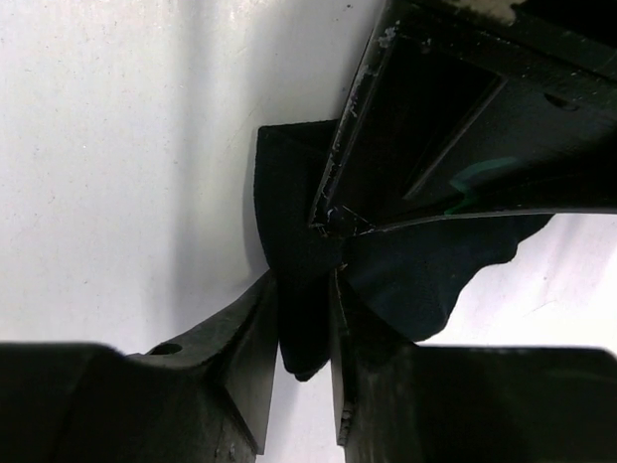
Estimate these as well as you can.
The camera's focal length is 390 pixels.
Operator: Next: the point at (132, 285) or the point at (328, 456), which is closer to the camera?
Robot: The point at (132, 285)
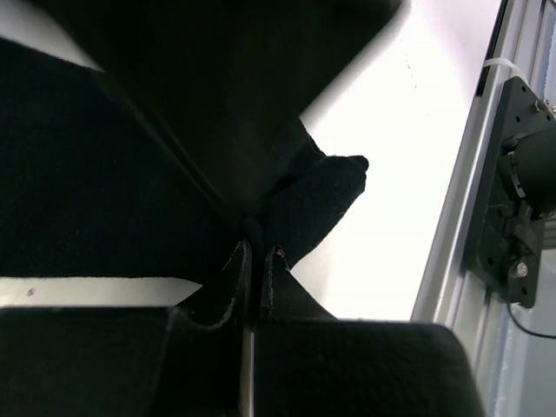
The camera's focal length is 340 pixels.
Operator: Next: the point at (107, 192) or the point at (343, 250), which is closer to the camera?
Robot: The point at (107, 192)
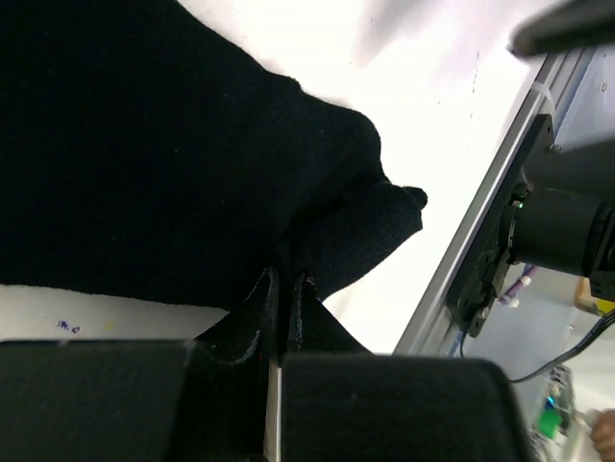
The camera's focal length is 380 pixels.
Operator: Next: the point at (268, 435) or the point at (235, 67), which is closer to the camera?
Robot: The point at (268, 435)
